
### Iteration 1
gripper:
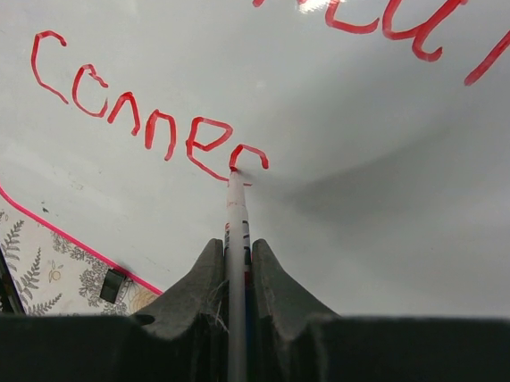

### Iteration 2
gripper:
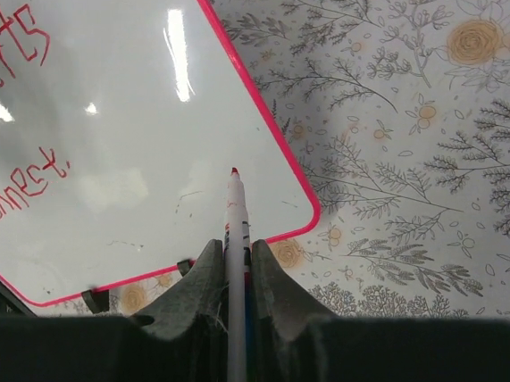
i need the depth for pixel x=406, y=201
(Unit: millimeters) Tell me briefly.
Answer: Somewhere near 332 mm.
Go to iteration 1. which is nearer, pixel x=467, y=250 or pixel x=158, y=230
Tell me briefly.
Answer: It looks like pixel x=467, y=250 is nearer.
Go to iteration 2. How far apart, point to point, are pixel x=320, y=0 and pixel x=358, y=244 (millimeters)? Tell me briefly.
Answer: It comes to 247 mm.
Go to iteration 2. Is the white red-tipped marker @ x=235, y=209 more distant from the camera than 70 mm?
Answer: yes
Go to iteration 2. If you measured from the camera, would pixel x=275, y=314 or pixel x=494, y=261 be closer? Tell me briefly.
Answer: Should be pixel x=275, y=314.
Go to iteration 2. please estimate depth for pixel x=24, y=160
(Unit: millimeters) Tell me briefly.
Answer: About 354 mm.
